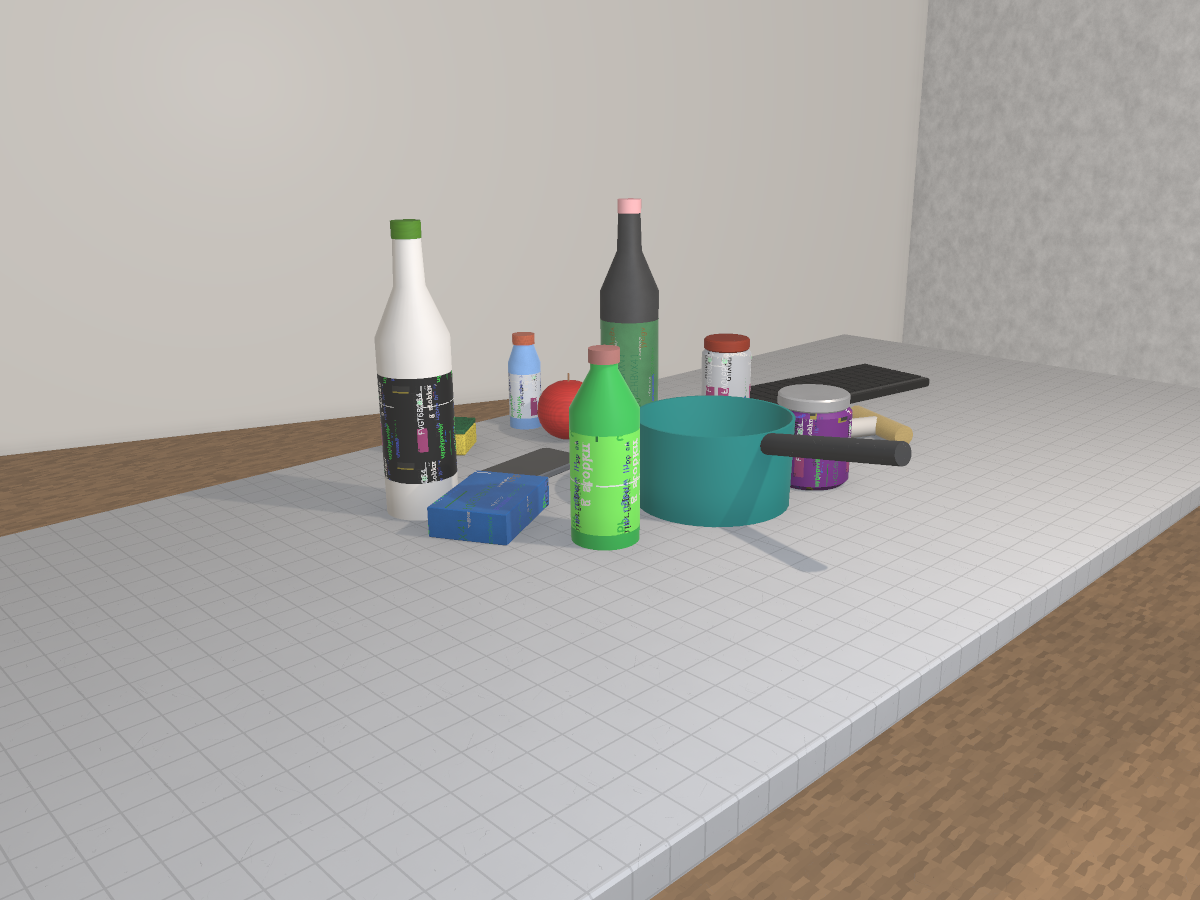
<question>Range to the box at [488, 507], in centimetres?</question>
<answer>101.6</answer>
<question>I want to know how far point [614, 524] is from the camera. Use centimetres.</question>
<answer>98.5</answer>
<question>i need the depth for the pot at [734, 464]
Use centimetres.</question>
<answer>102.7</answer>
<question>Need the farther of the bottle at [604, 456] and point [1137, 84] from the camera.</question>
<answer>point [1137, 84]</answer>
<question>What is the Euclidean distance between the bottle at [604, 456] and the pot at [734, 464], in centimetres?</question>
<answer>14.4</answer>
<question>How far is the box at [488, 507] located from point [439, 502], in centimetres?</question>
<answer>5.3</answer>
